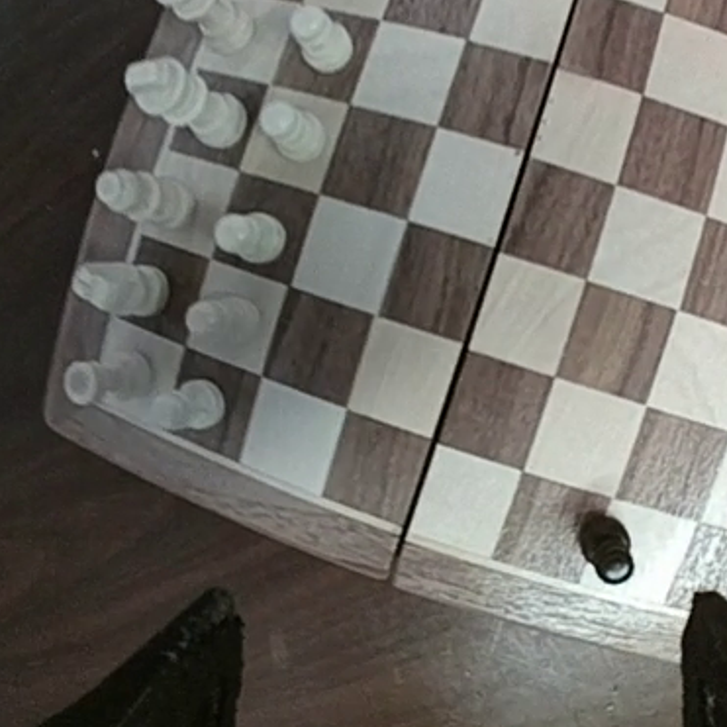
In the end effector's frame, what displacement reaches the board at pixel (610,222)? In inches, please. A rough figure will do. right 2, up 1, forward 5
